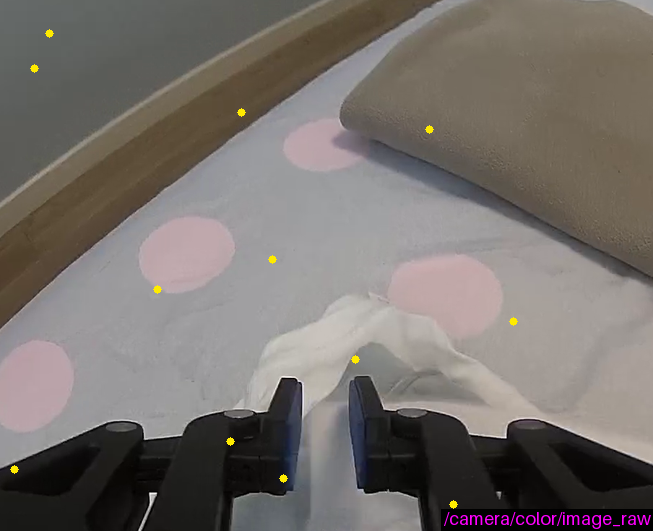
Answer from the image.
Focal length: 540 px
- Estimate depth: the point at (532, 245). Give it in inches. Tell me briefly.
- Approximately 14 in.
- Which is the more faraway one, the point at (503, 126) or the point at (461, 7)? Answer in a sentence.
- That would be the point at (461, 7).
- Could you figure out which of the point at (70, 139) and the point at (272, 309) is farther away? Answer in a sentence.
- The point at (70, 139) is more distant.
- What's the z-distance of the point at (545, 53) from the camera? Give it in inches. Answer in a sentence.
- The camera is 16 in from the point at (545, 53).
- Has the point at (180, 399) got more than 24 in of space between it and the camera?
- No
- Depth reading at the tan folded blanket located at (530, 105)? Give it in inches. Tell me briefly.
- Roughly 15 in.
